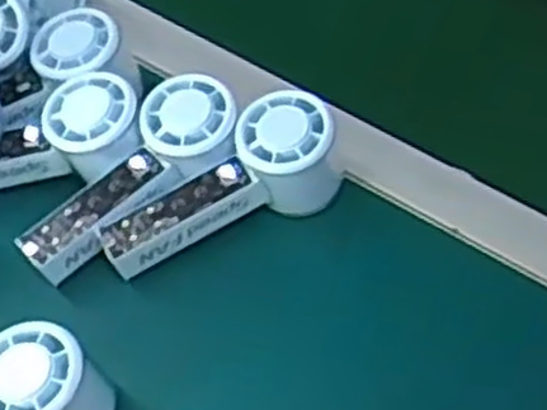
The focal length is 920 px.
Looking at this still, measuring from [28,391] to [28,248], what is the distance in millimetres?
109

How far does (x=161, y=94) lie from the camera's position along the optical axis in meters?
0.560

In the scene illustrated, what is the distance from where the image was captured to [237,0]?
1.183 meters

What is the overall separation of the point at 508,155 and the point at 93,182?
59.6cm

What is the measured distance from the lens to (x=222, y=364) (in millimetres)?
592

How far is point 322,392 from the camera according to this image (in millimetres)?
613

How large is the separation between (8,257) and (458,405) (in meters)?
0.301

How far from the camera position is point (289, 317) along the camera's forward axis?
60.2 centimetres

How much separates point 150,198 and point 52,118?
77 mm

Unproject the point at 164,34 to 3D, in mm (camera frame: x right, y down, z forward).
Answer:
(-77, -121, 673)

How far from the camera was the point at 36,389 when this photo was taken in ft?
1.497

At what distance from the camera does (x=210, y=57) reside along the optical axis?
66.8 cm

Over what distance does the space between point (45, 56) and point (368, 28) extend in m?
0.599

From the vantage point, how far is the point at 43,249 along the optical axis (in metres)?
0.543

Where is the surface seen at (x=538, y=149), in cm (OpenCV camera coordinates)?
(29.2, -6.1, 99.8)

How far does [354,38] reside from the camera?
1133 millimetres

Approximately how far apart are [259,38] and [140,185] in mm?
662

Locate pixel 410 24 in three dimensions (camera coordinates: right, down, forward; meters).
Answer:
(0.164, -0.213, 1.093)
